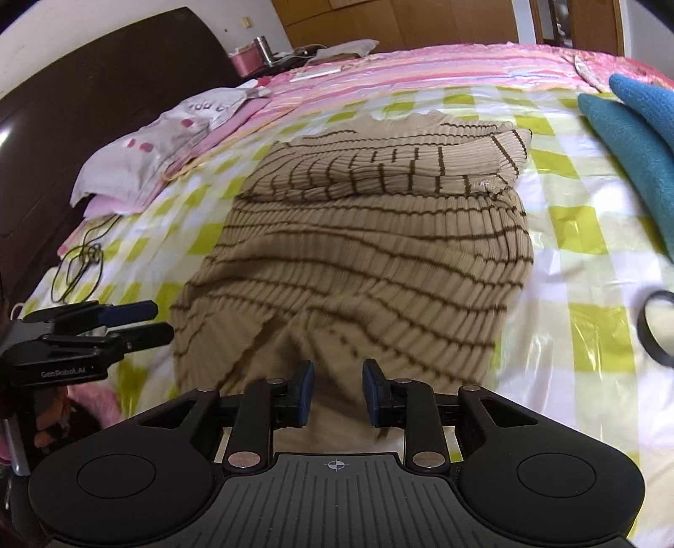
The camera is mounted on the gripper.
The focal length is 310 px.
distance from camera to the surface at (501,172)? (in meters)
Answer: The camera is 0.267 meters from the surface at (501,172).
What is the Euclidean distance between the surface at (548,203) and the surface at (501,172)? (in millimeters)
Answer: I get 58 millimeters.
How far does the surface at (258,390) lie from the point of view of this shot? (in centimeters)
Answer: Roughly 8.6 centimeters from the viewpoint.
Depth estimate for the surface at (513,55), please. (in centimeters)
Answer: Looks like 65.3 centimeters.
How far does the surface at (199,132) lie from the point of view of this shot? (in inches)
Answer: I'd estimate 29.8 inches.
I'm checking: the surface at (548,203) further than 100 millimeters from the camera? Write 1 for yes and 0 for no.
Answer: 1
